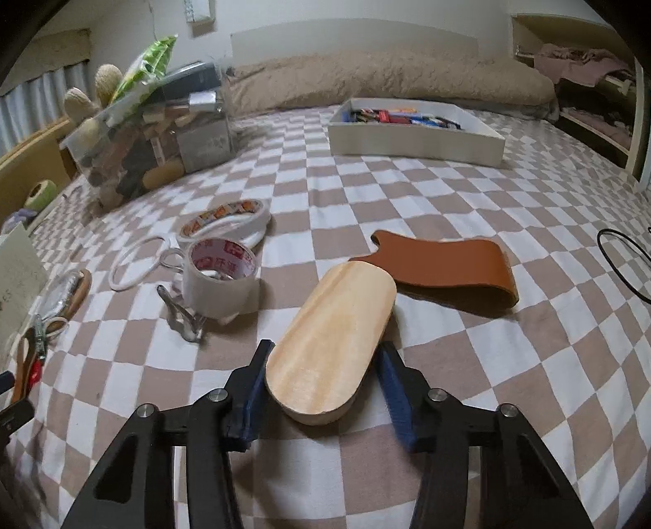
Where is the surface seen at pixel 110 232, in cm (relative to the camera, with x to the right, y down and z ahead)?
(-33.8, -5.8, 29.5)

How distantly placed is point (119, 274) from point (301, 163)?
273 millimetres

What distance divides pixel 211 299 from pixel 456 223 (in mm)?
199

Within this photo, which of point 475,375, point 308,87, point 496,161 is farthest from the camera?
point 308,87

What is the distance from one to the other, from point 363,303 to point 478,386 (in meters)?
0.07

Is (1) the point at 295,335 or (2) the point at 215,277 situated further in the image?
(2) the point at 215,277

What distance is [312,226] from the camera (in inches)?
8.40

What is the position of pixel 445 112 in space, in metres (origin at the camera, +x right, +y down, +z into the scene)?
(0.297, -0.385, 0.504)

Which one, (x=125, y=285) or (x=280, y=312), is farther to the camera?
(x=125, y=285)

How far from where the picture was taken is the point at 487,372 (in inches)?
4.03

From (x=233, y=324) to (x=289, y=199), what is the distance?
156 millimetres

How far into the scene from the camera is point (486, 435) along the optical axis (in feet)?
0.18

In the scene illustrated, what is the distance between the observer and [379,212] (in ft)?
0.73

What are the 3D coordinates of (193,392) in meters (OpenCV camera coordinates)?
(-0.072, 0.068, 0.112)

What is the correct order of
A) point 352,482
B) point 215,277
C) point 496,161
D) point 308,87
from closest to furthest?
point 352,482
point 215,277
point 496,161
point 308,87

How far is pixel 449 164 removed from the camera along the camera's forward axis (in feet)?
1.02

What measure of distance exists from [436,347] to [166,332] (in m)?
0.17

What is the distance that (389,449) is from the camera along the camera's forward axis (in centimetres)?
8.4

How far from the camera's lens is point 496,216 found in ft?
0.67

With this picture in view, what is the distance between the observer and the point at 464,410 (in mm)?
65

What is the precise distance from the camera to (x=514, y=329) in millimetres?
117

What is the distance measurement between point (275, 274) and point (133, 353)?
120 millimetres

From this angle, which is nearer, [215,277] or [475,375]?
[475,375]
